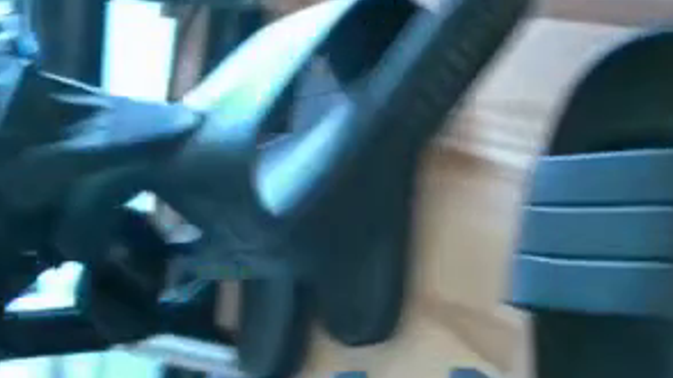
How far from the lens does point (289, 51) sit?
26.6cm

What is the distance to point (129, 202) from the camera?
0.982 ft

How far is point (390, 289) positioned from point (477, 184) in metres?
0.10

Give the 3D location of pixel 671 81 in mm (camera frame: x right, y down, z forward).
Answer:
(159, -50, 357)

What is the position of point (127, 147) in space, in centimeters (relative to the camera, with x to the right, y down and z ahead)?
(-7.6, -1.4, 27.3)

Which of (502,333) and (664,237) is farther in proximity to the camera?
(502,333)

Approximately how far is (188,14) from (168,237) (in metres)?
0.52

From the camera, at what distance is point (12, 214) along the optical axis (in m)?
0.28

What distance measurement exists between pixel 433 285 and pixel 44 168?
294mm

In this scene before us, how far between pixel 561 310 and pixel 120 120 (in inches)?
8.48

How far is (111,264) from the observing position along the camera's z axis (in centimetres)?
30.8

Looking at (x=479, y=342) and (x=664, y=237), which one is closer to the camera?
(x=664, y=237)

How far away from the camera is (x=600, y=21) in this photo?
0.42m

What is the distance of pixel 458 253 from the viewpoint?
19.12 inches

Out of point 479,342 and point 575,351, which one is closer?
point 575,351

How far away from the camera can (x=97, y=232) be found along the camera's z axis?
293 mm

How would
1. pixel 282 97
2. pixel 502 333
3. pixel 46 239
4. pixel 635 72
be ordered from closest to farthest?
pixel 282 97 < pixel 46 239 < pixel 635 72 < pixel 502 333

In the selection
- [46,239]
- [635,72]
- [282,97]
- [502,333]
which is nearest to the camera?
[282,97]

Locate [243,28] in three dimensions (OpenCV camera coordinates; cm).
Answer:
(-8.4, -14.4, 70.0)

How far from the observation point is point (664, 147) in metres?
0.36

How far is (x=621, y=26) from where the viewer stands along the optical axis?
40.6cm

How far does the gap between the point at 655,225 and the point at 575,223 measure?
0.131 feet

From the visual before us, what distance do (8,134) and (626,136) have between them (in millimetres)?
281
